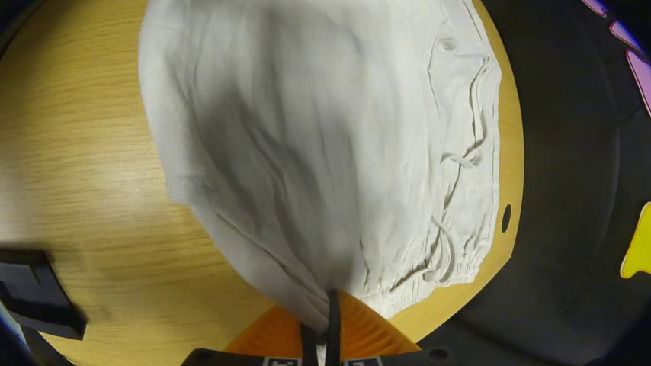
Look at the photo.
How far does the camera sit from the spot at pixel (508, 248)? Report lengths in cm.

40.8 centimeters

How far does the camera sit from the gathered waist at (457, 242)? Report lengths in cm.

21.6 centimeters

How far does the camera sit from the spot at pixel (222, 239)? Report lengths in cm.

10.6 centimeters

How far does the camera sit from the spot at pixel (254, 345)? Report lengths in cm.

7.2 centimeters

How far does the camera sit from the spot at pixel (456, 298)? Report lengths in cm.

27.8 centimeters

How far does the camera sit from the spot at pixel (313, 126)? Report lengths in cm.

12.8 centimeters

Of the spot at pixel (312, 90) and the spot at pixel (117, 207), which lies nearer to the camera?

the spot at pixel (117, 207)

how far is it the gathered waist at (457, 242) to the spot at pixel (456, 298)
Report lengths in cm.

14.6 centimeters

